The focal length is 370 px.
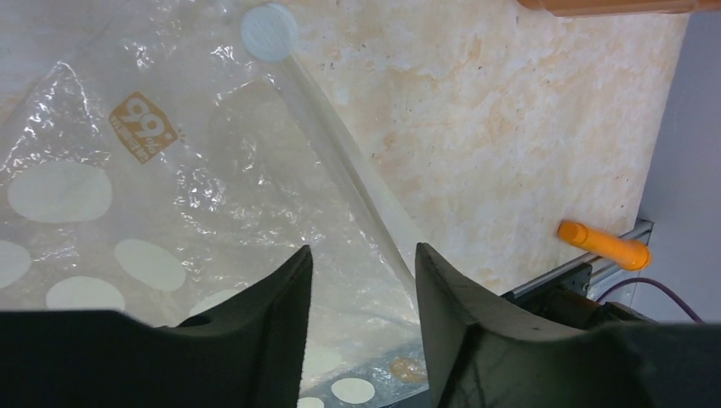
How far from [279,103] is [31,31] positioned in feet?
0.389

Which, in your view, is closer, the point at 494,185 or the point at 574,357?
the point at 574,357

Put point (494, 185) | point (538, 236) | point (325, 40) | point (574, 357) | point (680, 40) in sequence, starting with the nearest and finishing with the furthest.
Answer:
point (574, 357) < point (325, 40) < point (494, 185) < point (538, 236) < point (680, 40)

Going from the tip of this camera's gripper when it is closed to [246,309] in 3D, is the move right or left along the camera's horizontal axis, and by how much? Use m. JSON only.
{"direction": "left", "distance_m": 0.026}

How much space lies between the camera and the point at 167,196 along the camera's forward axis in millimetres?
213

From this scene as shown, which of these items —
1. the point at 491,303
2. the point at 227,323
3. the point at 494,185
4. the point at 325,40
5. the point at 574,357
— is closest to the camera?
the point at 574,357

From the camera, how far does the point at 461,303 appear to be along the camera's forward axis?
0.293 feet

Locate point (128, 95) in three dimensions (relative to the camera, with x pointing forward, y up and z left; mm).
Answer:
(189, 56, 124)

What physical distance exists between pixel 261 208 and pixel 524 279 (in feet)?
1.190

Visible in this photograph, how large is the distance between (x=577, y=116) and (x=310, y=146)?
34.1 centimetres

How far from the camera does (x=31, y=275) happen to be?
18.8cm

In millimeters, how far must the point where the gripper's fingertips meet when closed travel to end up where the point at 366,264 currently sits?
167

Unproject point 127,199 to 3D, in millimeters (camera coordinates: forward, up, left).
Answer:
(202, 3, 133)

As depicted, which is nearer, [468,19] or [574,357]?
[574,357]

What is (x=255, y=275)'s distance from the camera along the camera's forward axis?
258 millimetres

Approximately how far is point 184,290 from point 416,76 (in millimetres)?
225

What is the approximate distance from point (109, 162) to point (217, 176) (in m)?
0.055

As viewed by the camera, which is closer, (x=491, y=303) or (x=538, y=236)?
(x=491, y=303)

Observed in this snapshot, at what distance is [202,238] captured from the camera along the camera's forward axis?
231mm

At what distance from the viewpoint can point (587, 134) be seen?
17.76 inches

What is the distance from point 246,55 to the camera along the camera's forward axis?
0.705 ft

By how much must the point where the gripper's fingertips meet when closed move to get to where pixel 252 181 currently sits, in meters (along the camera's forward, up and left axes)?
(0.089, 0.034, 0.074)

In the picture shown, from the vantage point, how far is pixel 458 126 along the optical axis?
0.326 m

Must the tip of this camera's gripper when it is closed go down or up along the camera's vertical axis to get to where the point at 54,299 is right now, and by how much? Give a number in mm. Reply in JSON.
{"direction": "down", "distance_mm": 33}

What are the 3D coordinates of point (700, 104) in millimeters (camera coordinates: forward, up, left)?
(554, 151, -509)

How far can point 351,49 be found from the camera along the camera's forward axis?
0.819 feet

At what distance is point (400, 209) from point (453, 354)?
234 mm
